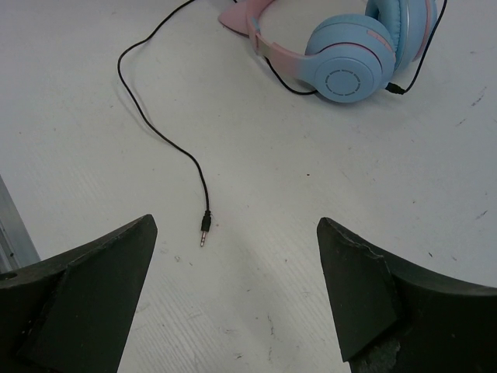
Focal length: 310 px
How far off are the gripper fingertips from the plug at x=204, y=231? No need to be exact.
14 centimeters
